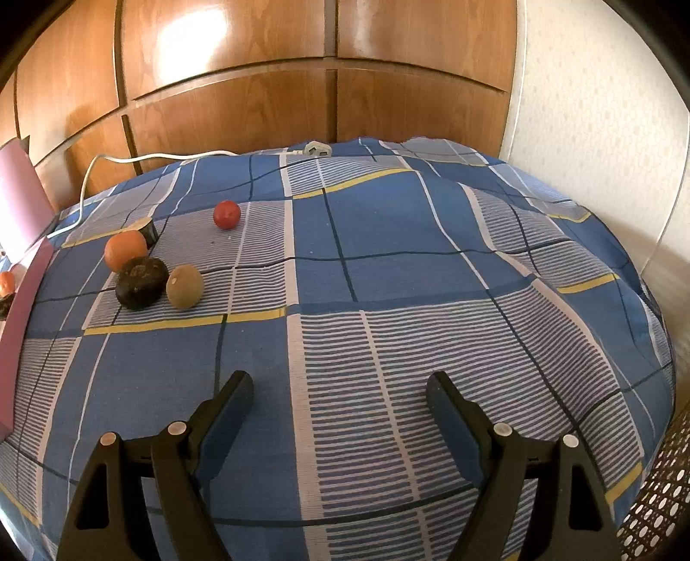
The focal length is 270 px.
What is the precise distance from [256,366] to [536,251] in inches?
9.55

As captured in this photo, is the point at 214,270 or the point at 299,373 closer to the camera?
the point at 299,373

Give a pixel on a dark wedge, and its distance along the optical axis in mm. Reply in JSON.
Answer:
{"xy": [147, 229], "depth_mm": 194}

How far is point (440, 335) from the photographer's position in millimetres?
139

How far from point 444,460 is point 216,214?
0.780 feet

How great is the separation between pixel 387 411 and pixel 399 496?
0.04 m

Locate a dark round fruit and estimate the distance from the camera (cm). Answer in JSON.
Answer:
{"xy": [141, 283], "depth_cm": 14.1}

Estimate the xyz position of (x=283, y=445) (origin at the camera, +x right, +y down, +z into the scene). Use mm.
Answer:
(-23, 59, 96)

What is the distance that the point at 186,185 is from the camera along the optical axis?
0.29m

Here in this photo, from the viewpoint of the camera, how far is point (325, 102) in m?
0.37

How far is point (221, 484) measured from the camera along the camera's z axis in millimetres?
80

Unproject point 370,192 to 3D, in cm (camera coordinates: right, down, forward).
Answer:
(3.0, -10.5, 23.9)

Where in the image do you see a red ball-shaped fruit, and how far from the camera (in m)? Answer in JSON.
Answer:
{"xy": [227, 215], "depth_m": 0.206}

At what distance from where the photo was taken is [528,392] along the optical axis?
10.9 cm

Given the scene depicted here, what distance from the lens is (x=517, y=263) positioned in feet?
0.59

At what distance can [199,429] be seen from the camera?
0.218 ft

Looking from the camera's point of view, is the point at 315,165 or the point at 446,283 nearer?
the point at 446,283

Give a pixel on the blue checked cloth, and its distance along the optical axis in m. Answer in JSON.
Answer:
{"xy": [388, 281], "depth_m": 0.170}

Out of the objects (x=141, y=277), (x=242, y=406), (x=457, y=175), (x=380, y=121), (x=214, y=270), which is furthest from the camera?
(x=380, y=121)

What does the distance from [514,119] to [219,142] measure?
24.03 inches

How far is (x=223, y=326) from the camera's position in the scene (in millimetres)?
142

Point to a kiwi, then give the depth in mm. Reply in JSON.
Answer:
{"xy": [184, 287], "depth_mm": 140}
